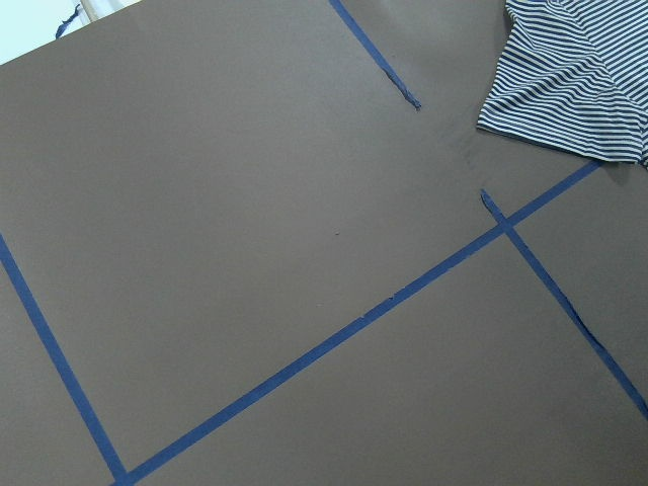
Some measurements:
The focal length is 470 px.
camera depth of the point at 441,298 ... 434 mm
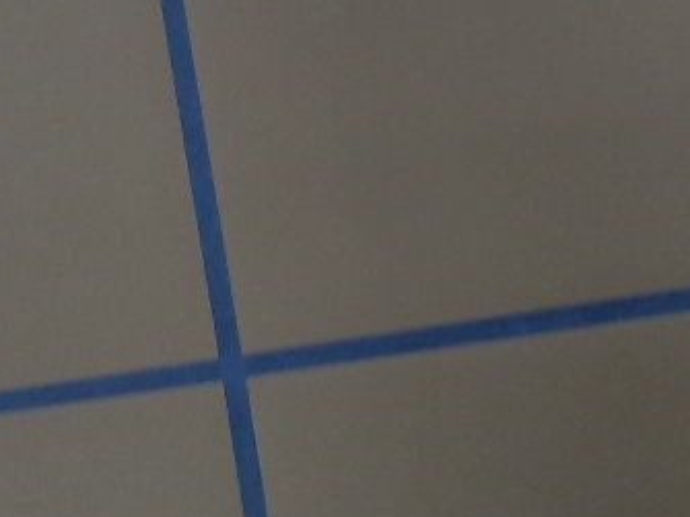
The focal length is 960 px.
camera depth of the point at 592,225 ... 390 mm
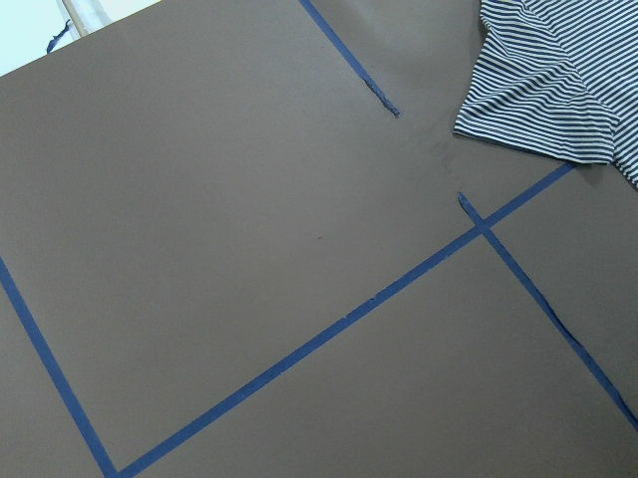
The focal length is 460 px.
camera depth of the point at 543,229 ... 470 mm
